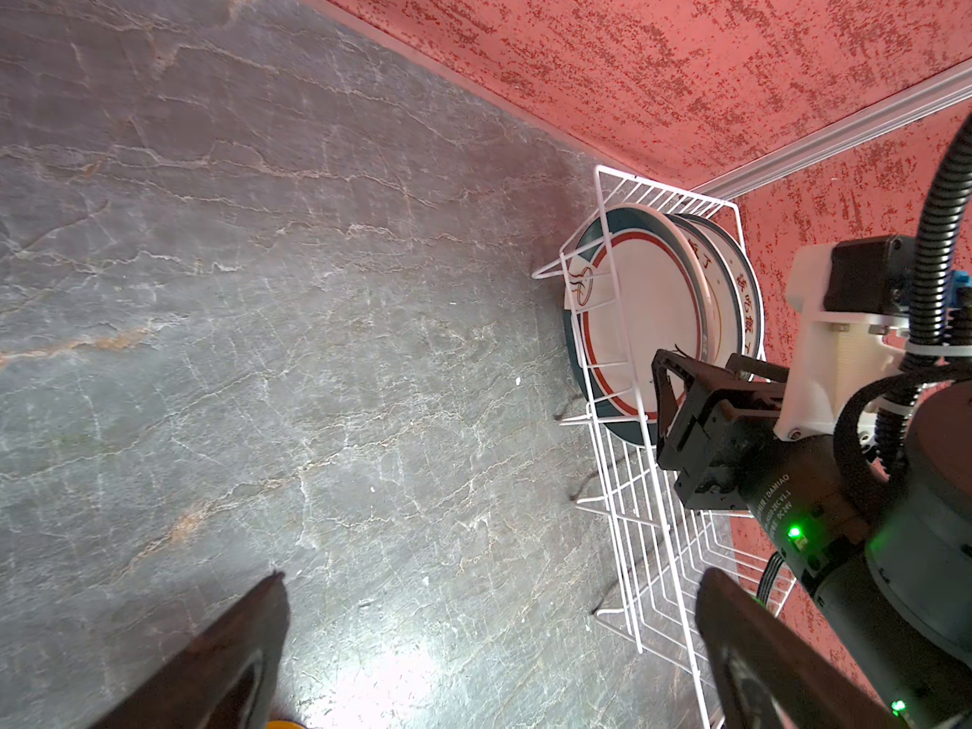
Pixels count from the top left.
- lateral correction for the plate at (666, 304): Right.
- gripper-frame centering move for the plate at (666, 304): Right by 146 mm, then down by 26 mm.
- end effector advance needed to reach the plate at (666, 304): 258 mm.
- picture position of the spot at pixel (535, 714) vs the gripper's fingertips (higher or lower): Lower.
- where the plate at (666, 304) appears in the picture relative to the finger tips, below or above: Above.
